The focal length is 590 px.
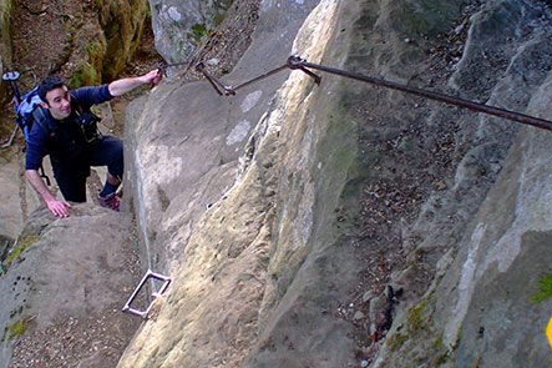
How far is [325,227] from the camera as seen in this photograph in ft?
8.16

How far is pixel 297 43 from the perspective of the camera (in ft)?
13.8

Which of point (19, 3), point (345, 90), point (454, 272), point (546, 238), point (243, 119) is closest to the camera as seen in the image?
point (546, 238)

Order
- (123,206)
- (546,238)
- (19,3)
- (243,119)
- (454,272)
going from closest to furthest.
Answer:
(546,238), (454,272), (243,119), (123,206), (19,3)

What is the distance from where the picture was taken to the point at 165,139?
18.0ft

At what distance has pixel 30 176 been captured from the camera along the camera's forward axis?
17.9 ft

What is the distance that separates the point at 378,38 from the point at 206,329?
5.40 feet

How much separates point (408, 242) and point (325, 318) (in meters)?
0.43

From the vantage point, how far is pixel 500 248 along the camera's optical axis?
1.73m

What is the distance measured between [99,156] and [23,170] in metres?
4.03

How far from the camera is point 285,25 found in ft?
18.2

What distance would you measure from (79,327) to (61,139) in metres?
2.02

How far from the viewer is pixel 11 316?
4610mm

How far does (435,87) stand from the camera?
269 centimetres

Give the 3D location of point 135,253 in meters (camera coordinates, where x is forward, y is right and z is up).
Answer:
(5.25, -1.27, -0.63)

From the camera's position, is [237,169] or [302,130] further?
[237,169]

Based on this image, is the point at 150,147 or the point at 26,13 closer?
the point at 150,147

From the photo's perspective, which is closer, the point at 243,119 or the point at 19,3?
the point at 243,119

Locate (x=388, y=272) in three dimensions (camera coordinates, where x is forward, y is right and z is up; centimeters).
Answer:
(229, 43, -34)

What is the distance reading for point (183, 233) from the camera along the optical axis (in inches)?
167

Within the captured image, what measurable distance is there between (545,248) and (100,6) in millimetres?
11416

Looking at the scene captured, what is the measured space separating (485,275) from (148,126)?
179 inches

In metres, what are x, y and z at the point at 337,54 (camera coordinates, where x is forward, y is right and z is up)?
(3.01, 0.31, 0.66)
